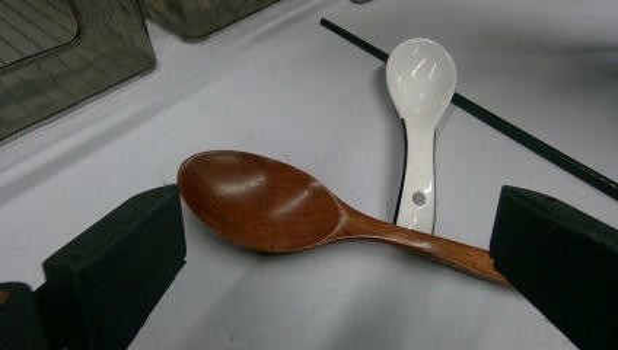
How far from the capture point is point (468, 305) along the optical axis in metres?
0.124

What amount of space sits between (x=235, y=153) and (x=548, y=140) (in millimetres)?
184

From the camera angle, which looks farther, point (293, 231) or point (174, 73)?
point (174, 73)

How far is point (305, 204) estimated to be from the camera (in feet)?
0.433

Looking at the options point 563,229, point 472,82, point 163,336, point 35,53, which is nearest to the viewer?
point 563,229

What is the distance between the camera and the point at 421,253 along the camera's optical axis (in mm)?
126

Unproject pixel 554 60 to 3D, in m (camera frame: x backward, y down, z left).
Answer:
(-0.249, -0.091, -0.195)

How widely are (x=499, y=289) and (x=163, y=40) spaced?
23.5 centimetres

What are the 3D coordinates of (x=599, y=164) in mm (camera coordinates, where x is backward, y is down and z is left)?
(-181, -6, -168)

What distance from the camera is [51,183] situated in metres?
0.136

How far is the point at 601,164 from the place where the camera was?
0.181m

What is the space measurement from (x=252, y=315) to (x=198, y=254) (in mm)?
32

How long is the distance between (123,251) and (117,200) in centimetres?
8.5

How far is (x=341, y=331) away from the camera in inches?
4.46

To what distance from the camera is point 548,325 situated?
12.2 cm

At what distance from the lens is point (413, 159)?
0.150 m

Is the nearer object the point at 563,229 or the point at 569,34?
the point at 563,229
